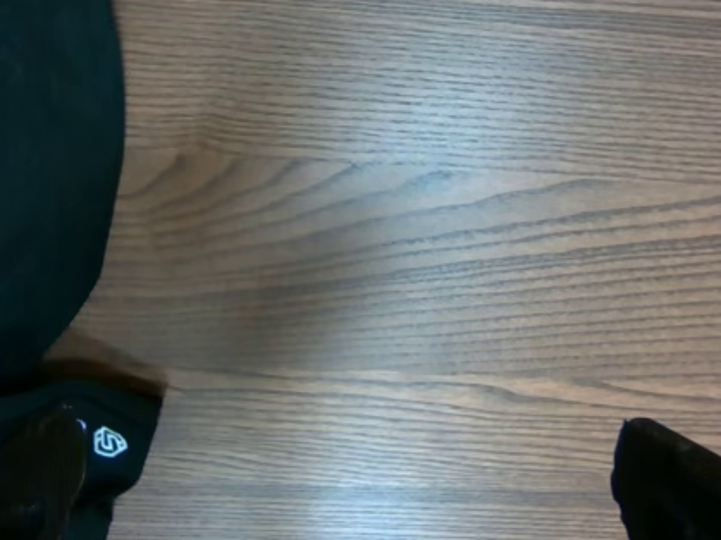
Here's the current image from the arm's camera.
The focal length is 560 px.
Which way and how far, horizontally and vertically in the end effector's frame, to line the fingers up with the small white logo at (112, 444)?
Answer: left: 13.4 centimetres / down: 16.7 centimetres
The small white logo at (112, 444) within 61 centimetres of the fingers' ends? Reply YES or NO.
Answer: YES
